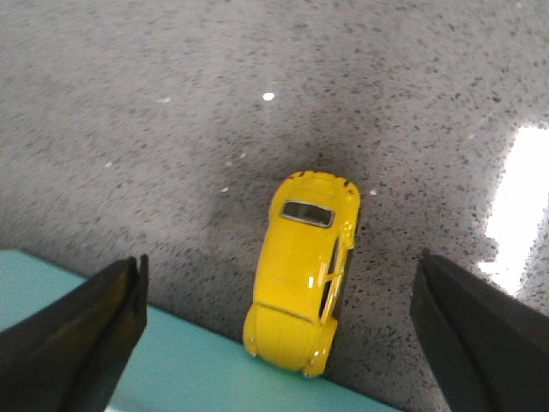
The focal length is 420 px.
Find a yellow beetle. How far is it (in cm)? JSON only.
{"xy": [290, 325], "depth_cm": 20.7}
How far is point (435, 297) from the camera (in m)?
0.09
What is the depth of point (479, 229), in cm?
20.7
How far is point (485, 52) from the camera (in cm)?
20.6
